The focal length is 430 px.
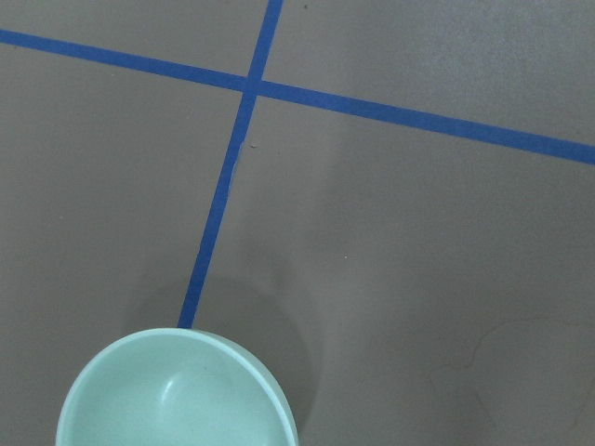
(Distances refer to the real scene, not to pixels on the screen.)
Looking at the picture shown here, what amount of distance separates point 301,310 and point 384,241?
2.61 inches

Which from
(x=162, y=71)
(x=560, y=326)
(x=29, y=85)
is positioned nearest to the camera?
(x=560, y=326)

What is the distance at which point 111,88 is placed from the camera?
30.2cm

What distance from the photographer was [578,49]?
0.787 feet

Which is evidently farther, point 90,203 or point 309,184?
point 90,203

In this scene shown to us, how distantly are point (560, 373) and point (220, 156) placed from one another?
0.236 meters

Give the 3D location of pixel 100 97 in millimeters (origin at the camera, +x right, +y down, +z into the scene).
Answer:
(-139, -88, 303)

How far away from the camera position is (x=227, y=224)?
278mm

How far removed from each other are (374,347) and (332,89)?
0.160 m

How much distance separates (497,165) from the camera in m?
0.246

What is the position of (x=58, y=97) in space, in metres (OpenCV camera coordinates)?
(-0.174, -0.091, 0.311)

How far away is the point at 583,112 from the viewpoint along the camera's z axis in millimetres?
238

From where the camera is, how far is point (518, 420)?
0.774ft

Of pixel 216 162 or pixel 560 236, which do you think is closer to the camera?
pixel 560 236

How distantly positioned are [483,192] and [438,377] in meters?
0.109

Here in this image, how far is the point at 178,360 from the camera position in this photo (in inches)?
10.26

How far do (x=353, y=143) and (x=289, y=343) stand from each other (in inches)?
5.10

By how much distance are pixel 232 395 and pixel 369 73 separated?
21.5 centimetres

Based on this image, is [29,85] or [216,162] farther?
[29,85]

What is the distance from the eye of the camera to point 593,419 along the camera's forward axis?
228 mm

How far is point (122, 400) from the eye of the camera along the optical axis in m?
0.254

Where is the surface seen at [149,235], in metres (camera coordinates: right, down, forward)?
(-0.100, 0.009, 0.289)

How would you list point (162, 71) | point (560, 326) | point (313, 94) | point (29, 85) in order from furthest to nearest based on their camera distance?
point (29, 85), point (162, 71), point (313, 94), point (560, 326)
